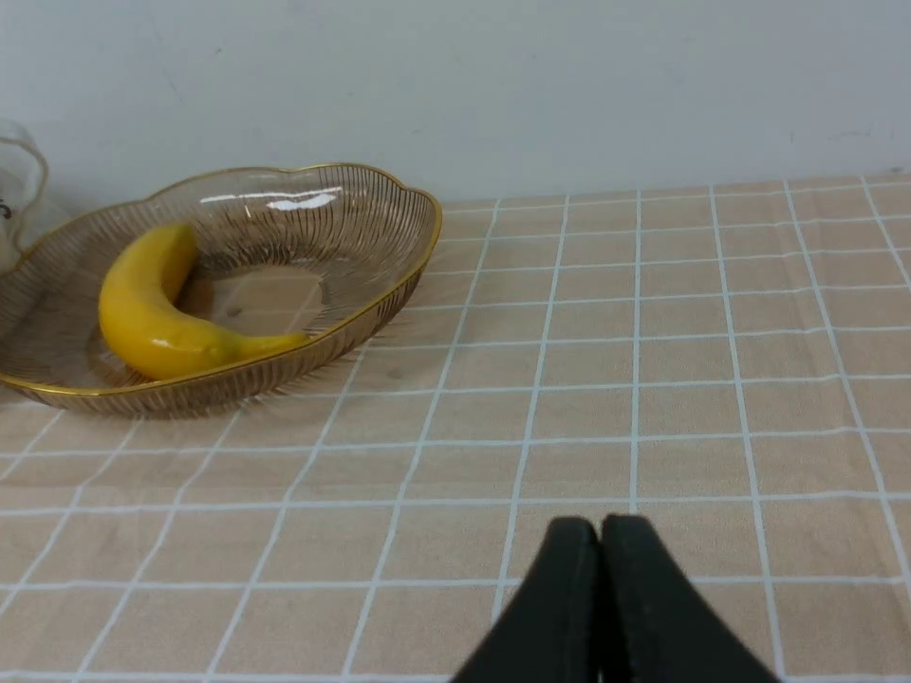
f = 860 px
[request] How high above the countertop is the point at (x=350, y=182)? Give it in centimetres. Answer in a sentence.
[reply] Its height is 4.3 centimeters.
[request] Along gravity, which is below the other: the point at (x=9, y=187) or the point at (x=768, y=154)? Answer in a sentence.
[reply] It's the point at (x=768, y=154).
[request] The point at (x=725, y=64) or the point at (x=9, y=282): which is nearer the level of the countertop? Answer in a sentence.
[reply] It's the point at (x=9, y=282).
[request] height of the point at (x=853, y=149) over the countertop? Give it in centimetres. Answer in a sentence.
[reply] Its height is 1.8 centimeters.
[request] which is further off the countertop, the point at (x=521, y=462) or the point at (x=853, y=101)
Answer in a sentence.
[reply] The point at (x=853, y=101) is higher.
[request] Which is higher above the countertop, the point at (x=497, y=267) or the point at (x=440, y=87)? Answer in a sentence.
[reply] The point at (x=440, y=87) is higher.
